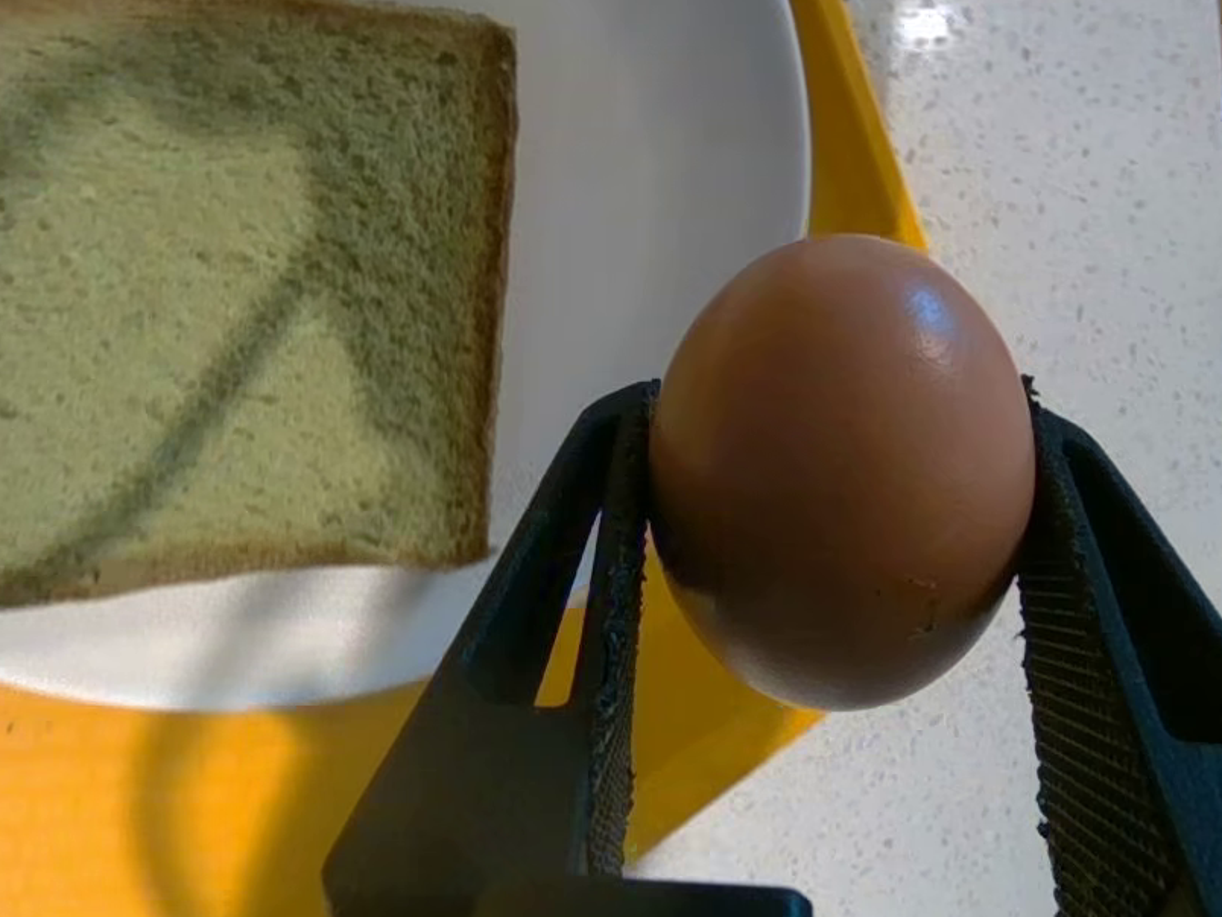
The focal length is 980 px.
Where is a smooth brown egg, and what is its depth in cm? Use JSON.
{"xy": [845, 411], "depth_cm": 9.5}
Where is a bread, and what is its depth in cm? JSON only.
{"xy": [136, 187], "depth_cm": 14.9}
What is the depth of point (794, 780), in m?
0.34
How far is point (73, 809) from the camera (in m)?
0.22
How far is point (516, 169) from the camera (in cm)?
18.6
